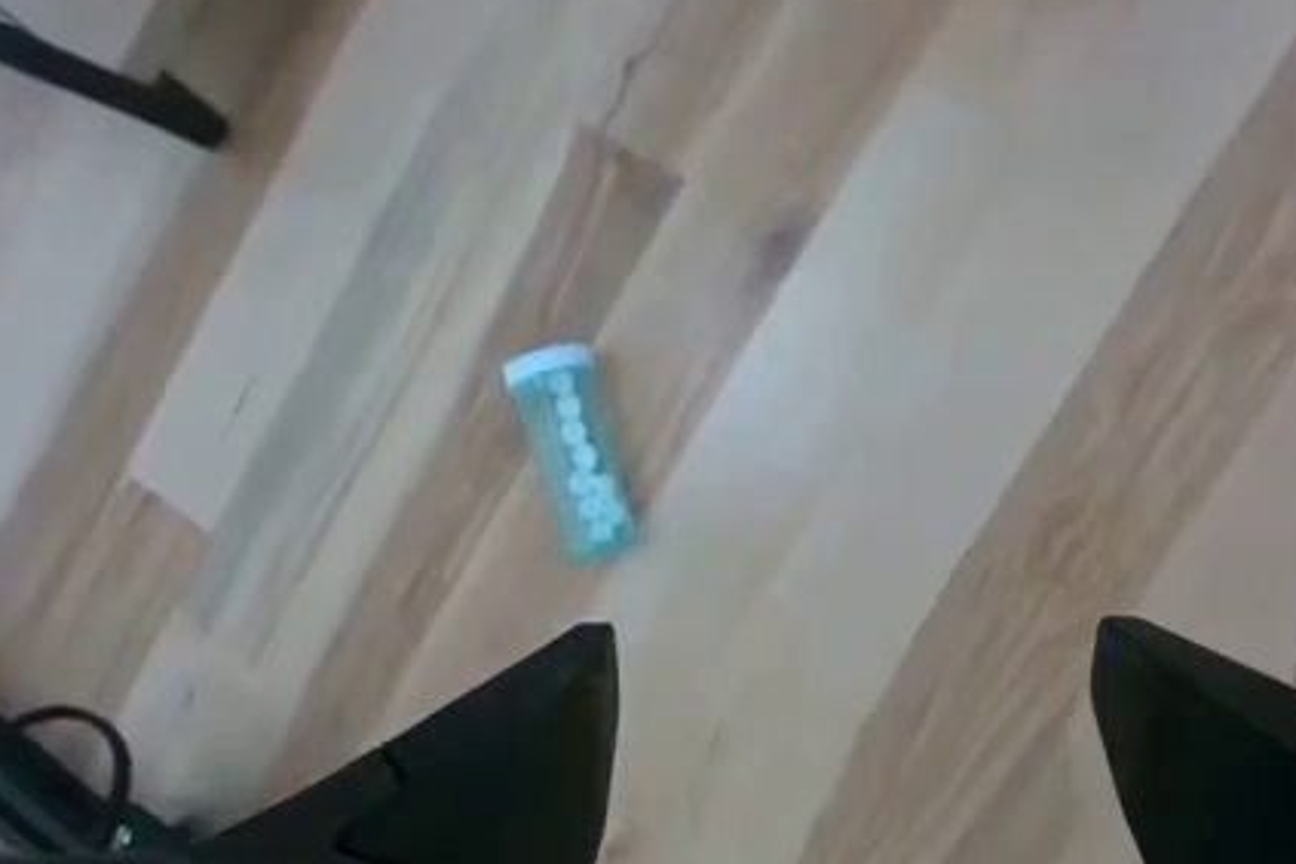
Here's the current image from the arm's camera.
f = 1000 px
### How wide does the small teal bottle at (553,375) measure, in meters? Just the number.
0.024

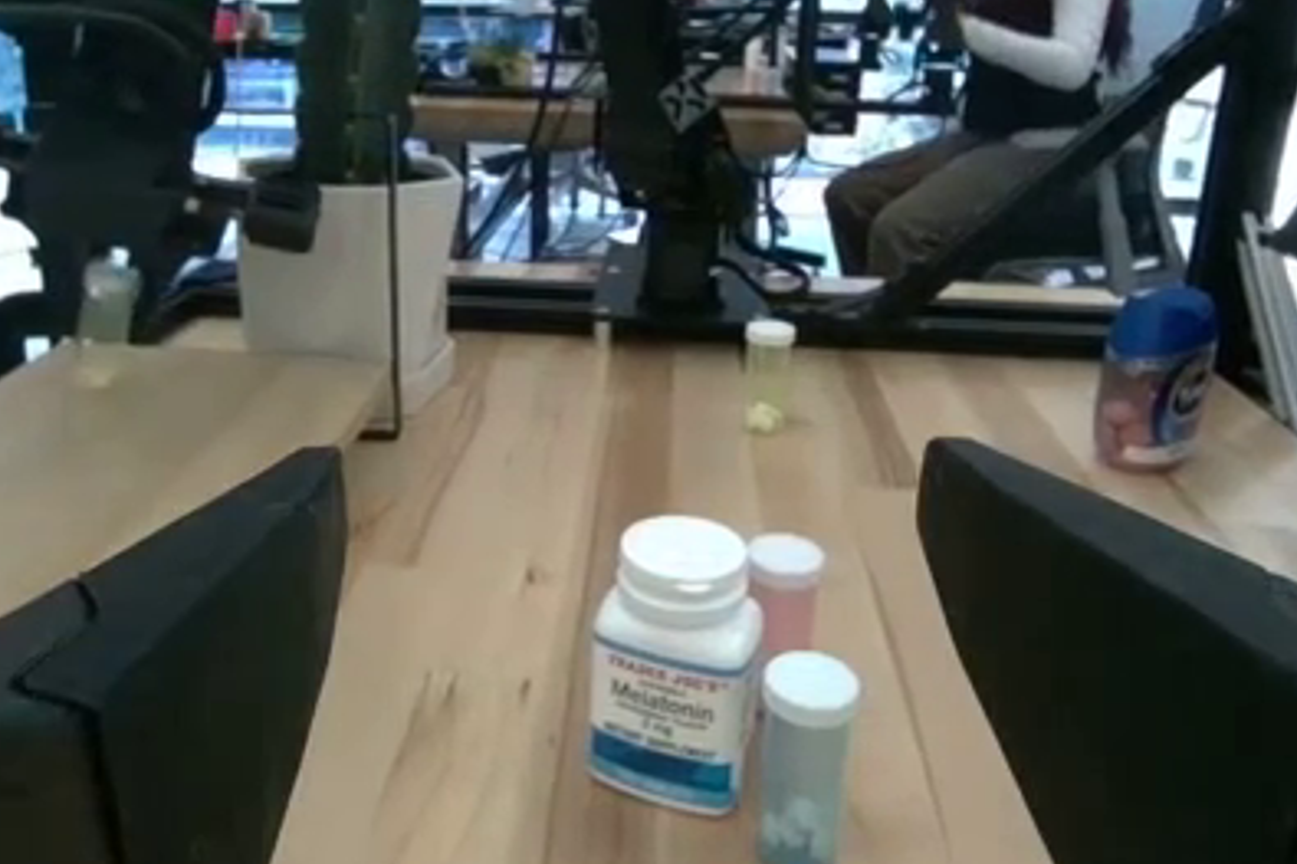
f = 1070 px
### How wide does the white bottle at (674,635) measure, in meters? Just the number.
0.049

